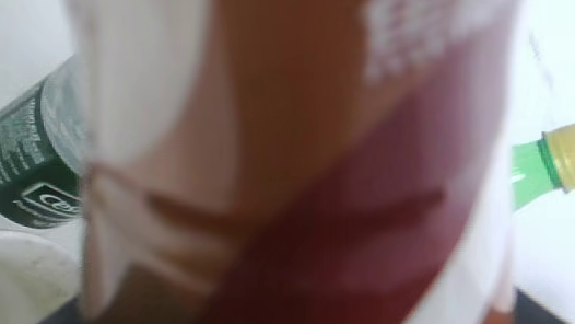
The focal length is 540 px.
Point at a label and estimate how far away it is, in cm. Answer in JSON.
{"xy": [23, 177], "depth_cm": 21.3}
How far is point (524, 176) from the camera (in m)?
0.26
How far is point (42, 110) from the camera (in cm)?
20.4
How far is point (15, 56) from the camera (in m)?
0.28
